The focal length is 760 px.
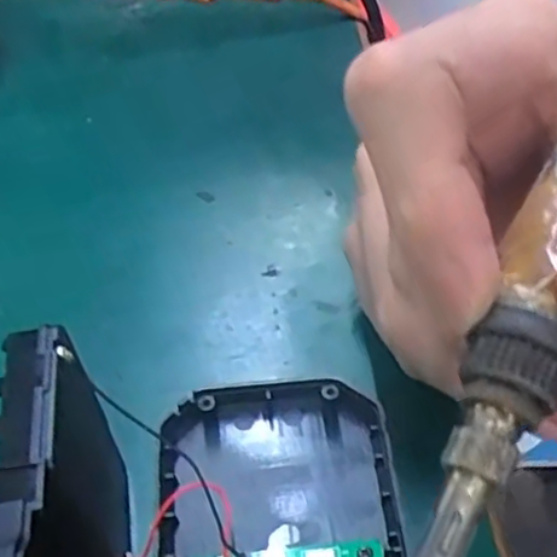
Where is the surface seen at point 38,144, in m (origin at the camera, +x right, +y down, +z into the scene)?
(-0.082, -0.044, 0.278)

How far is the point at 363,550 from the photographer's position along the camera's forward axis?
156 mm

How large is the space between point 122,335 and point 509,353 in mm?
120

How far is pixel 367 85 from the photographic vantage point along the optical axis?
0.142 meters

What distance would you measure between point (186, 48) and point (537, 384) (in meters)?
0.220

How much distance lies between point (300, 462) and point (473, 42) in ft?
0.324

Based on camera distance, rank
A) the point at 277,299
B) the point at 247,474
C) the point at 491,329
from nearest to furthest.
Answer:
1. the point at 491,329
2. the point at 247,474
3. the point at 277,299

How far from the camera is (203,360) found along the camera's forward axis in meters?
0.207

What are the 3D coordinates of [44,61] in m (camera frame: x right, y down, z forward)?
(-0.086, -0.078, 0.305)

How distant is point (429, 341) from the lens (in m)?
0.167

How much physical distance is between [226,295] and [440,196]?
3.93 inches

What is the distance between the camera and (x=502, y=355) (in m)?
0.133

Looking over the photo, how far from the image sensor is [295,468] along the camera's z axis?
179 millimetres

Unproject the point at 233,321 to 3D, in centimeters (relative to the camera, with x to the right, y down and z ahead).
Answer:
(-1.2, 1.3, 21.6)

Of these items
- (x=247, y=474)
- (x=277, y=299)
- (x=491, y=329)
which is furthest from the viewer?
(x=277, y=299)

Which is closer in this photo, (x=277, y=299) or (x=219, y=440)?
(x=219, y=440)

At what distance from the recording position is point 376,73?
0.141 metres

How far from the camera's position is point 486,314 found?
5.37 inches

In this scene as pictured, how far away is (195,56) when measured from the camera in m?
0.306

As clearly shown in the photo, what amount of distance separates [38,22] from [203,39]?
6.6 centimetres

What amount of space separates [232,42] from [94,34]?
2.19 inches

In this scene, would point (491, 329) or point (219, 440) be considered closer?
point (491, 329)

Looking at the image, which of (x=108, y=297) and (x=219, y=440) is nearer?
(x=219, y=440)
